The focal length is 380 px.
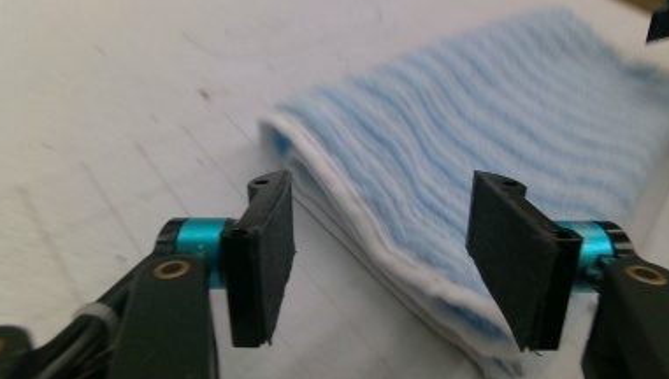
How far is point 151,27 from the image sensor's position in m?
0.208

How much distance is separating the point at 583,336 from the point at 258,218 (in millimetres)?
124

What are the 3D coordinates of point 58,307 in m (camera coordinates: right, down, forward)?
(-0.079, 0.034, 0.112)

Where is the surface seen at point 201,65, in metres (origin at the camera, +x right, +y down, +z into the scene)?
(-0.068, -0.063, 0.195)

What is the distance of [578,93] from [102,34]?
280mm

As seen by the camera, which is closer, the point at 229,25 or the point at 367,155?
the point at 367,155

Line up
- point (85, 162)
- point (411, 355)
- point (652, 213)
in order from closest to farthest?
point (411, 355), point (85, 162), point (652, 213)

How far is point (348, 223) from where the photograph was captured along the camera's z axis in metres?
0.140

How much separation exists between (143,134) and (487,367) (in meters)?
0.157

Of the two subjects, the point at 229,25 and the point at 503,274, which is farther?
the point at 229,25

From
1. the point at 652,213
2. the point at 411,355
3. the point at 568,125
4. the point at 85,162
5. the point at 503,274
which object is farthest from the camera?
the point at 568,125

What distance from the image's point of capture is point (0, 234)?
0.399ft

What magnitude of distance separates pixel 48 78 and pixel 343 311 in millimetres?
162

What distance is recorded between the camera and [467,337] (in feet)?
0.393

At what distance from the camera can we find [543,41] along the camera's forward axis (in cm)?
25.2

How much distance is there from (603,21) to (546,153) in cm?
28.9

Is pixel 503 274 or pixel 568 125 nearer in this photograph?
pixel 503 274

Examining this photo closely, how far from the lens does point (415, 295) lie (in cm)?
12.7

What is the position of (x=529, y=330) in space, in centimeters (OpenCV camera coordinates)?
(3.7, 2.7, 7.2)

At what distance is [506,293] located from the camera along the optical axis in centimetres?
8.2

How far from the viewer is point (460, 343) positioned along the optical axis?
4.96 inches

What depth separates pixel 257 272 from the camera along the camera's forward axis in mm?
72

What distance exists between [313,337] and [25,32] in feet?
0.648
